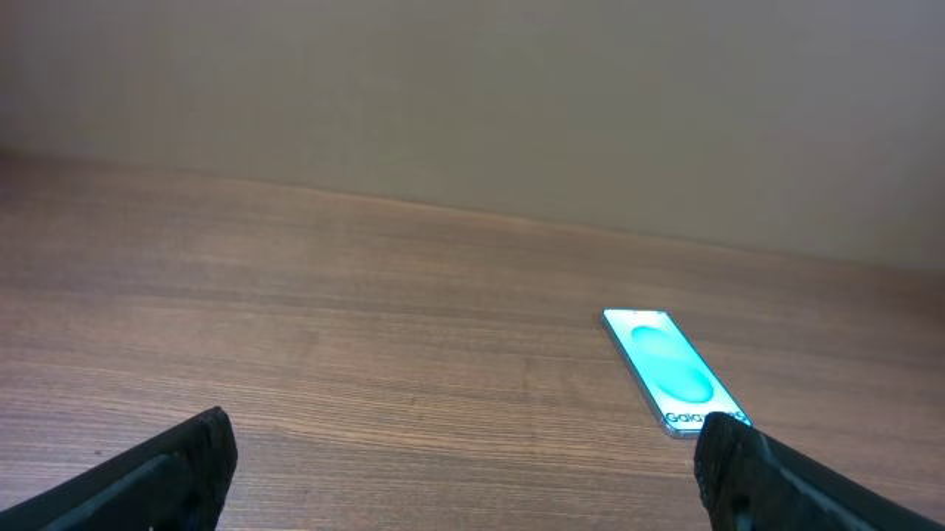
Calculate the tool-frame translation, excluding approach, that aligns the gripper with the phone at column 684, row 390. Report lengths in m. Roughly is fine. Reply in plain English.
You'd move 0.16 metres right and 0.18 metres down.
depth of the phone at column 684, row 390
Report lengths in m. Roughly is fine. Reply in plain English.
I'd estimate 0.37 metres.
